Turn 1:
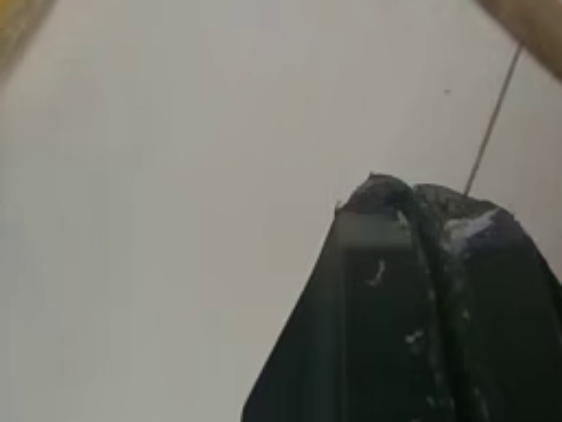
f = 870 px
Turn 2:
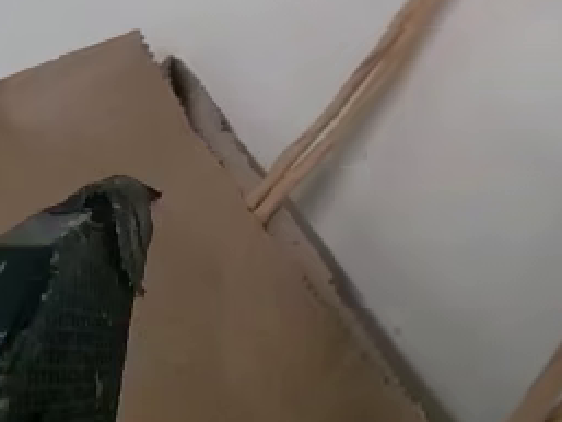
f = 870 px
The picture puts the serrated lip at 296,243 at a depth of 17.7 centimetres.
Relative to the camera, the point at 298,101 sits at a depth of 18.8 centimetres.
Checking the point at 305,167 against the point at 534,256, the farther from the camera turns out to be the point at 305,167.
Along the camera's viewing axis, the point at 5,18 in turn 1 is 40.8 centimetres out.
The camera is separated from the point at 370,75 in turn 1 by 28.6 centimetres.
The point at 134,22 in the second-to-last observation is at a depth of 36.6 centimetres.
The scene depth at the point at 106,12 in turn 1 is 37.9 centimetres.
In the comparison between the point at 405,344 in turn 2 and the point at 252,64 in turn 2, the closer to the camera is the point at 405,344 in turn 2.
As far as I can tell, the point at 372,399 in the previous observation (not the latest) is 6.3 centimetres from the camera.
